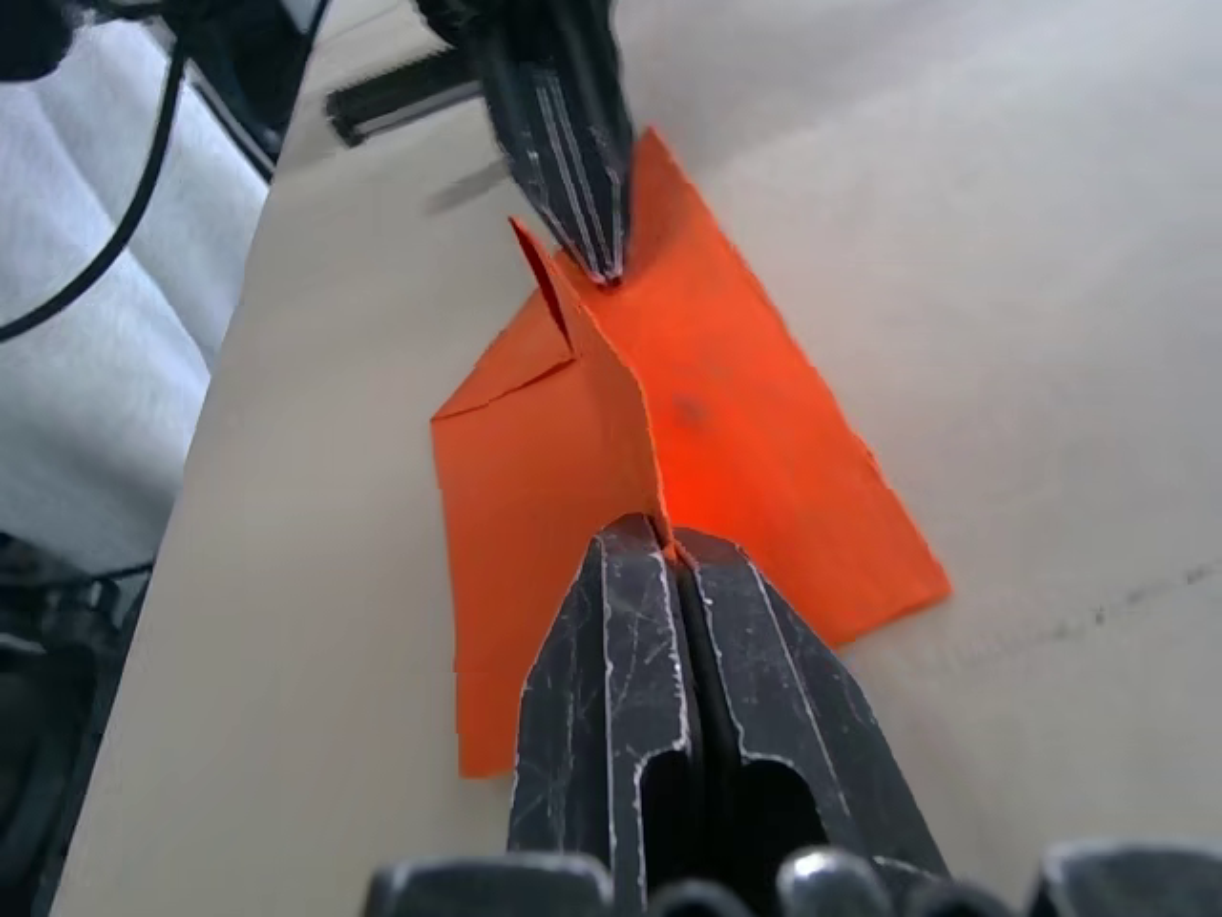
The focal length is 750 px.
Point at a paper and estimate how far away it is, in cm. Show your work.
Pixel: (663, 362)
Edge pixels: (452, 576), (804, 359)
Span in pixels = √((804 - 452)² + (576 - 359)²) = 414 px
True span ≈ 7.0 cm
Depth = focal length · true span / span in pixels = 750 · 7.0 / 414 = 12.7 cm
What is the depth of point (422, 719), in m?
0.114
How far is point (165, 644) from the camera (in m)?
0.146
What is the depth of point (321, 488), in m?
0.155
